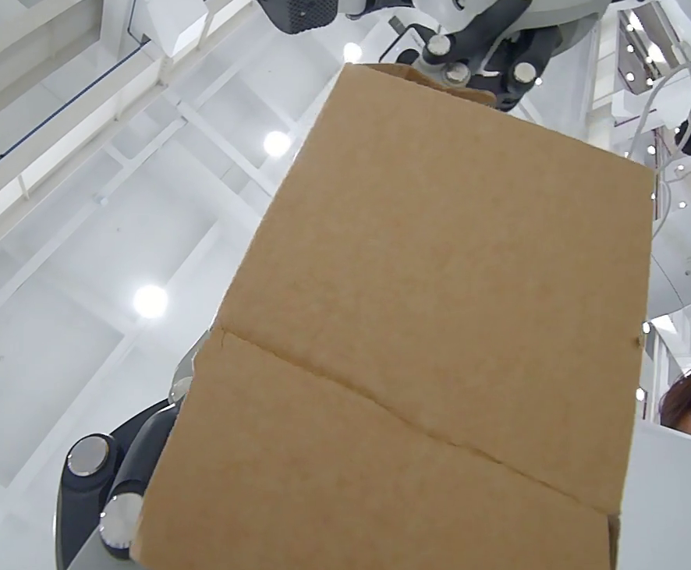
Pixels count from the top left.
[request] Which is the closer of the two, the spot at pixel [253, 79] or the spot at pixel [81, 153]?
[reply] spot at pixel [81, 153]
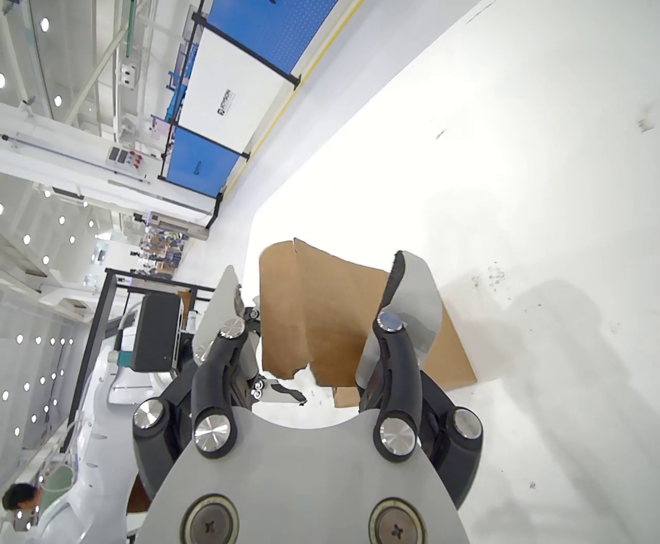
[request] Which is the closer of the two, the spot at pixel [536, 314] or the spot at pixel [197, 77]?
[reply] spot at pixel [536, 314]
